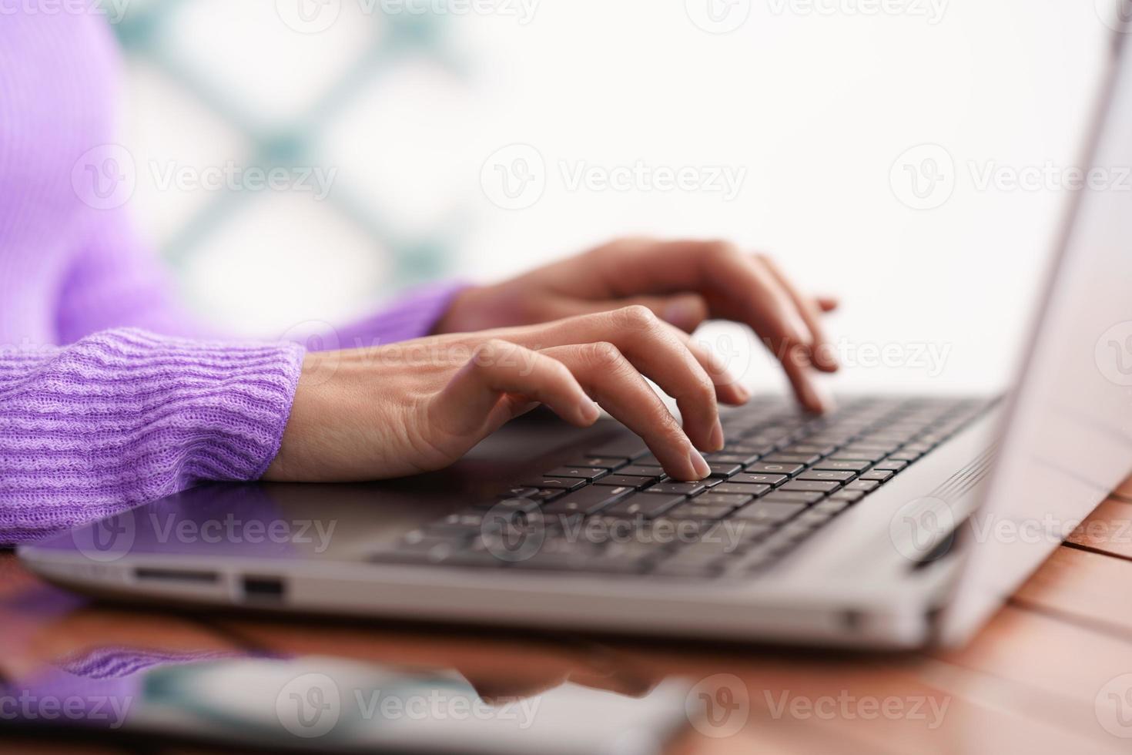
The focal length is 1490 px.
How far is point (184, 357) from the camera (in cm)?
52.7
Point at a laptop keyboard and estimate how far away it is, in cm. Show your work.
Position in the image: (694, 516)
Edge pixels: (373, 557), (989, 407)
Apparent span = √((989 - 373)² + (557 - 407)²) = 634 px
Real span ≈ 19.6 cm
Depth = focal length × real span / apparent span = 1490 × 19.6 / 634 = 46.1 cm
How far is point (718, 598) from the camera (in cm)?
37.2
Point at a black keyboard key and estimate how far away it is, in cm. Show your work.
Position in the image: (587, 501)
Edge pixels: (542, 511), (633, 489)
Apparent span = √((633 - 542)² + (511 - 489)²) = 94 px
Real span ≈ 2.9 cm
Depth = focal length × real span / apparent span = 1490 × 2.9 / 94 = 46.0 cm
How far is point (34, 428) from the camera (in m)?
0.50
